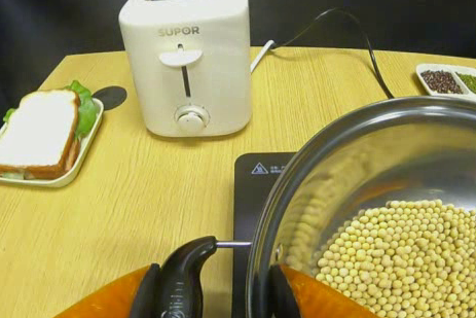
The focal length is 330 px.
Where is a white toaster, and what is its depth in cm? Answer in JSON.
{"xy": [184, 25], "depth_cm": 25.2}
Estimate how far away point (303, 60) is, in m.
0.47
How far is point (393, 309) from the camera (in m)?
0.15
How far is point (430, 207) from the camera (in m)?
0.20
